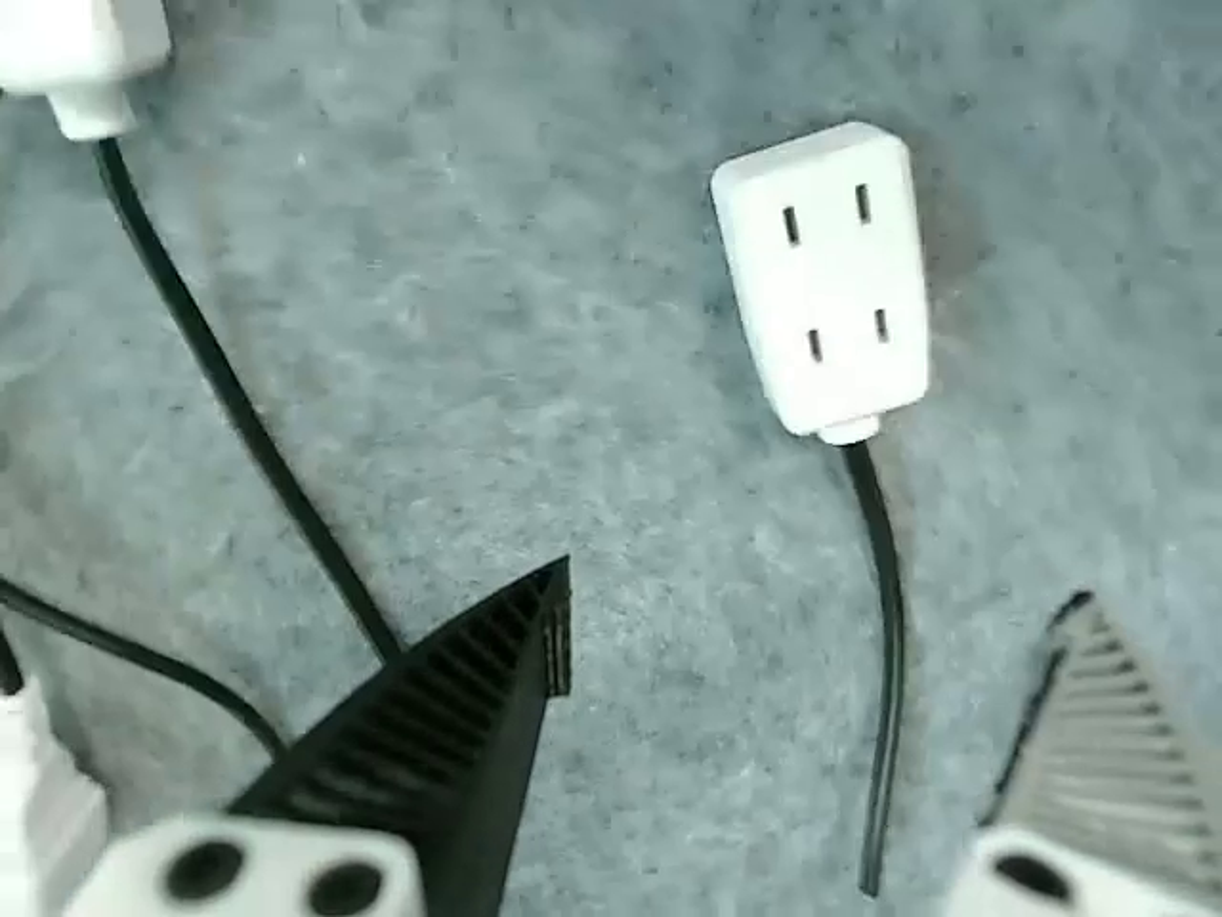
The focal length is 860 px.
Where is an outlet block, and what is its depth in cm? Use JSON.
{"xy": [825, 304], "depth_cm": 14.8}
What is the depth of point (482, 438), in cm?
17.4
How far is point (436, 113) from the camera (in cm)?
14.8
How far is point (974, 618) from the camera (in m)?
0.197
